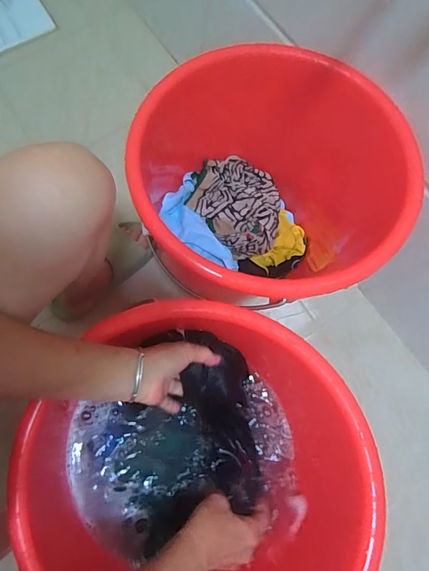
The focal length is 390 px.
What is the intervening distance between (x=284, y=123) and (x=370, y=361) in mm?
481

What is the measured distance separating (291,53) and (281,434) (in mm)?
522

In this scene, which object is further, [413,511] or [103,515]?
[413,511]

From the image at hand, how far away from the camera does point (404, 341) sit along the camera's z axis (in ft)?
2.692

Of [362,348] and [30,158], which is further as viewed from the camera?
[362,348]

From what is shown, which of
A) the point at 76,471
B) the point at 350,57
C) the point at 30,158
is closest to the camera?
the point at 30,158

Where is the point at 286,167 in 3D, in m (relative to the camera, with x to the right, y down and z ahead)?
(0.121, -0.224, 0.734)

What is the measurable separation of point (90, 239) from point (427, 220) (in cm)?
54.3

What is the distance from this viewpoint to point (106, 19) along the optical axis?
0.906 meters

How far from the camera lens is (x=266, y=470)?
21.94 inches

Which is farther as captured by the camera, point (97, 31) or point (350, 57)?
point (97, 31)

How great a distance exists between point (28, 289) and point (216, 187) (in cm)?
48.5

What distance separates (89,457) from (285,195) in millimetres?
579

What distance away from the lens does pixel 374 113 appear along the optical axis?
22.06 inches

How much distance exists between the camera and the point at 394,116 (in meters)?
0.543

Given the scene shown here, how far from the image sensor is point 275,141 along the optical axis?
0.695 metres

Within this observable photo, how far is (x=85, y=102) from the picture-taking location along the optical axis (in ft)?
3.061

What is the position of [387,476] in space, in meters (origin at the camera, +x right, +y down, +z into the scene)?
(0.290, 0.335, 0.799)

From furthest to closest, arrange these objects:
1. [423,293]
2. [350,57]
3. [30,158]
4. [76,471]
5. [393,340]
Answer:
[393,340] → [423,293] → [350,57] → [76,471] → [30,158]

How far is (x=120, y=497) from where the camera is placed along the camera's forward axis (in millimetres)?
514

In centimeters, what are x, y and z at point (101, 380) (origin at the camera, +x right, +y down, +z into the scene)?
(-11.6, 9.1, 37.2)

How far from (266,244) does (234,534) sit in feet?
1.436

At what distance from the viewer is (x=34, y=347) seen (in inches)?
12.82
